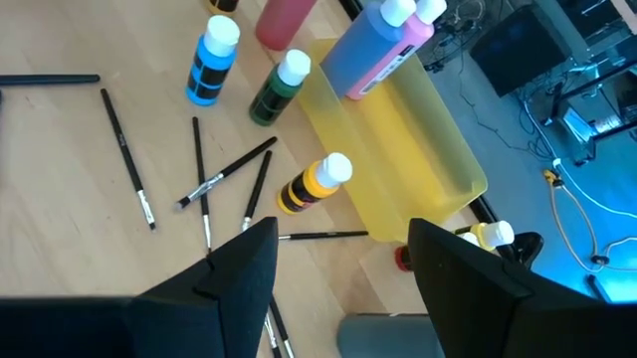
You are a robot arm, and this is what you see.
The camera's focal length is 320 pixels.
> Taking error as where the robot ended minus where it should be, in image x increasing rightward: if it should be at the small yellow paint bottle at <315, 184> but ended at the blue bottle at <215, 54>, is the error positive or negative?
negative
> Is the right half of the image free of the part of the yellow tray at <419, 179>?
no
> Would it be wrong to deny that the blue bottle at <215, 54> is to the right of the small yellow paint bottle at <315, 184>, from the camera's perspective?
no
